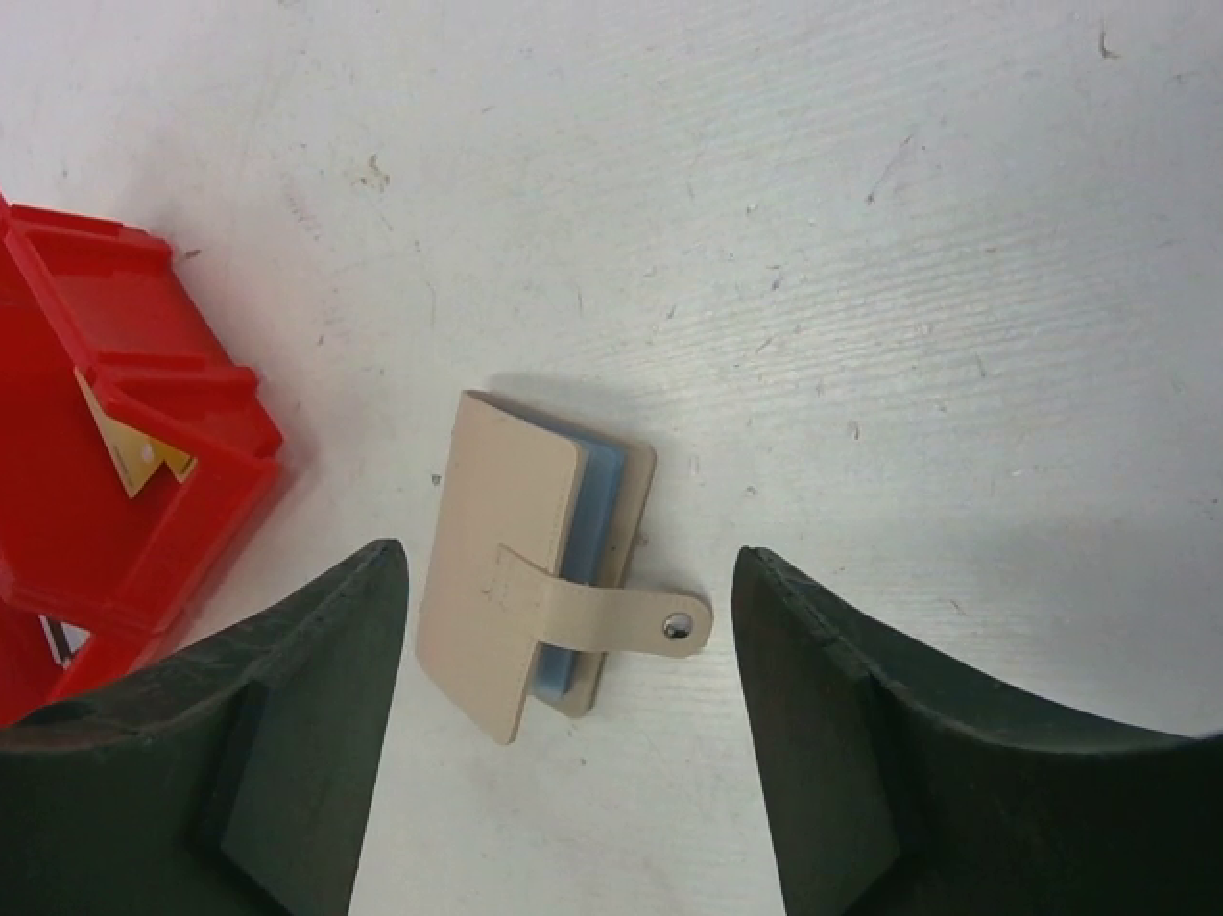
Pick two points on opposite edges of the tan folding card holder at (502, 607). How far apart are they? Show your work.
Real size ≈ 10.1 cm
Edges: (433, 558), (704, 603)
Size in pixels = √((704 − 433)² + (603 − 558)²) = 275 px
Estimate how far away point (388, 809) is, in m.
0.36
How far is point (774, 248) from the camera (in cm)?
25.8
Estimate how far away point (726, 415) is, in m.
0.27
